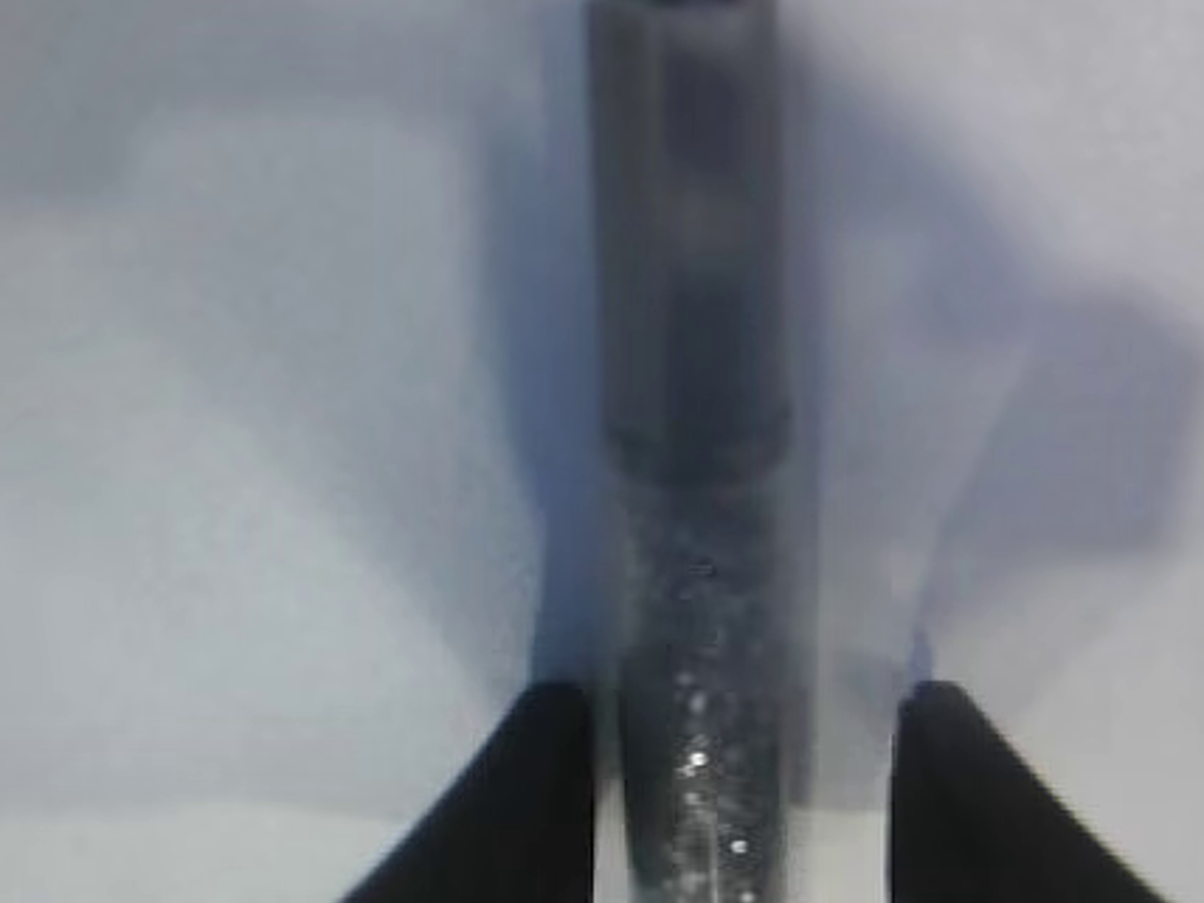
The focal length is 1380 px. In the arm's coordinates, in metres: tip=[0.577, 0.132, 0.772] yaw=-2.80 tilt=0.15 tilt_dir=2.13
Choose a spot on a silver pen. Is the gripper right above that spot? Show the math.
Silver pen: at (701, 634)
Going straight down, the gripper lands at: (744, 783)
Gap right in the image ≈ -0.004 m
Gap up in the image ≈ 0.022 m
Image right, in the arm's axes = (cos(yaw), sin(yaw)) = (cos(-2.80), sin(-2.80)) = (-0.942, -0.335)
Image up, in the arm's axes = (-sin(yaw), cos(yaw)) = (0.335, -0.942)
Move = gap right × image right + gap up × image up = -0.004 × (-0.942, -0.335) + 0.022 × (0.335, -0.942) = (0.011, -0.019) m
New position = tip + move = (0.577, 0.132) + (0.011, -0.019) = (0.588, 0.113) m
Length of the move = √(0.011² + (-0.019)²) = 0.022 m
Lined up (within 0.02 m)? 0.022 ≥ 0.02, so no
